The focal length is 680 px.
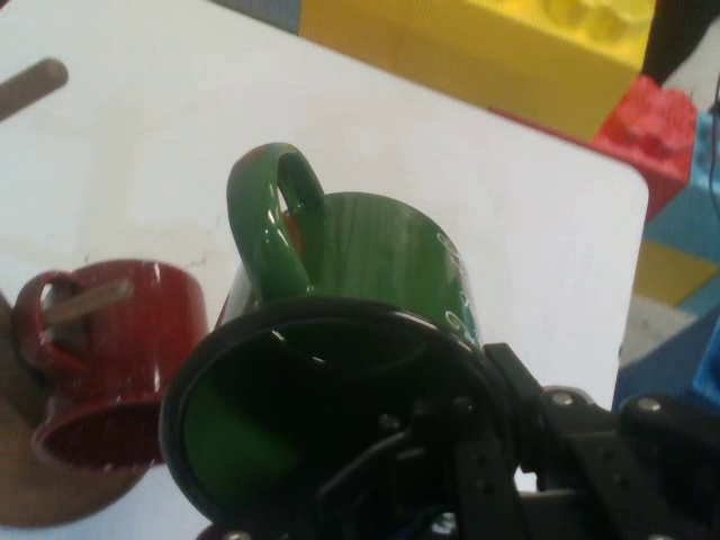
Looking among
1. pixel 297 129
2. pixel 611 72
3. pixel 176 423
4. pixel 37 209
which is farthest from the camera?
pixel 611 72

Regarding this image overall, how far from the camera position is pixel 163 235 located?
20.50 inches

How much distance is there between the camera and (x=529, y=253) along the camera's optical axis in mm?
566

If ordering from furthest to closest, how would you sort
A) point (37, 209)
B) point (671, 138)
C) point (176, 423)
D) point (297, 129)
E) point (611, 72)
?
point (671, 138)
point (611, 72)
point (297, 129)
point (37, 209)
point (176, 423)

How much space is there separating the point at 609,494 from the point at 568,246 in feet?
1.63

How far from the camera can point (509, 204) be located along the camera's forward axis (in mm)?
588

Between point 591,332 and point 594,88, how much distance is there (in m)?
0.50

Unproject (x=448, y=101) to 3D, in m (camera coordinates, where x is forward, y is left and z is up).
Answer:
(0.634, -0.081, 0.156)

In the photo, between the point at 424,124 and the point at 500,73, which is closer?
the point at 424,124

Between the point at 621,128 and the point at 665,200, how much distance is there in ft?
0.49

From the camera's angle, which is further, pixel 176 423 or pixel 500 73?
pixel 500 73

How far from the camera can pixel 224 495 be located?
0.17 meters

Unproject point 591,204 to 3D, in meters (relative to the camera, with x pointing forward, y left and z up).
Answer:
(0.601, -0.202, 0.057)

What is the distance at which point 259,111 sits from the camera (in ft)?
1.94

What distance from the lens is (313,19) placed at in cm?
96.7

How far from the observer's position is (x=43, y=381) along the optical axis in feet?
1.14

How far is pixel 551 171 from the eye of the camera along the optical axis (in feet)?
2.01

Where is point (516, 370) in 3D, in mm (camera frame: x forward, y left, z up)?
(160, -37, -24)

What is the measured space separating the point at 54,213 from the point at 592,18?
0.69 meters

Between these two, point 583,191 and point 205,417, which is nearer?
point 205,417

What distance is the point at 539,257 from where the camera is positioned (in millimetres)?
566

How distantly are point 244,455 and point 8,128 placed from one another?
18.46 inches

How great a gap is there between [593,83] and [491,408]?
34.07 inches
